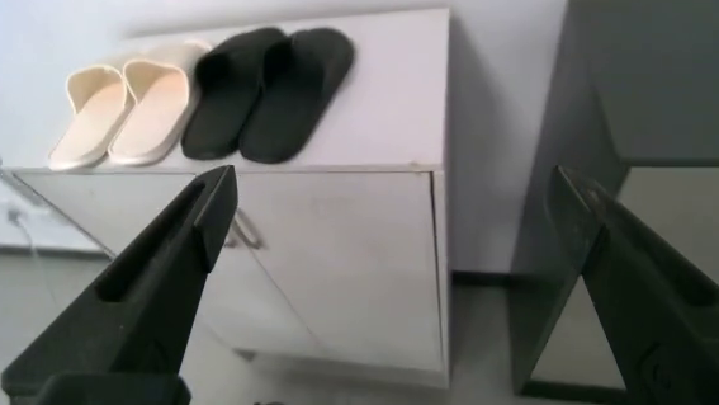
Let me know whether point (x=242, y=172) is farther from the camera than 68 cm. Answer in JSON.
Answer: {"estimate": false}
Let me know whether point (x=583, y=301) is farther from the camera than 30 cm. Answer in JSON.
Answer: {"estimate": true}
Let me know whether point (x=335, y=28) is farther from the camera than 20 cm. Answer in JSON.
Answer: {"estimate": true}
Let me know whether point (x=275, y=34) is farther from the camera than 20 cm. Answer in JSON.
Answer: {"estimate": true}
